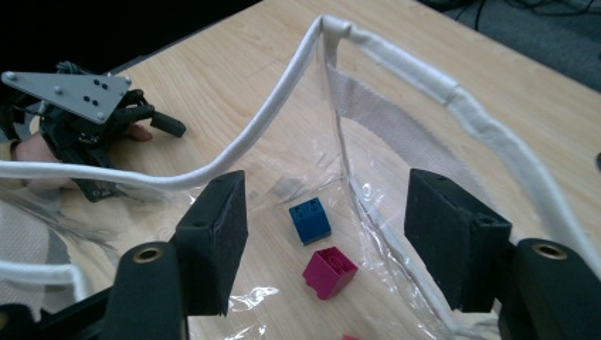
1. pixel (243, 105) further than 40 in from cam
no
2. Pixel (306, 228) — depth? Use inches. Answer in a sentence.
The estimated depth of pixel (306, 228) from the camera is 11.6 in.
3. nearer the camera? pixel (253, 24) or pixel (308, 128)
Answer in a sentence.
Comparing pixel (253, 24) with pixel (308, 128), the nearer to the camera is pixel (308, 128).
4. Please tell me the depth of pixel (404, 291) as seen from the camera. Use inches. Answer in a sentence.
Pixel (404, 291) is at a depth of 10.9 in.
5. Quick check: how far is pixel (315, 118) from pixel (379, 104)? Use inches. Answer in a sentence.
Measured in 3D, the distance from pixel (315, 118) to pixel (379, 104) is 8.4 in.
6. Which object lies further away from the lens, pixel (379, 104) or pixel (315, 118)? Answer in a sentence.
Ranking pixel (379, 104) and pixel (315, 118) by depth, the farther comes out as pixel (315, 118).
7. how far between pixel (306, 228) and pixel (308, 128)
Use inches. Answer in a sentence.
The straight-line distance between pixel (306, 228) and pixel (308, 128) is 5.6 in.
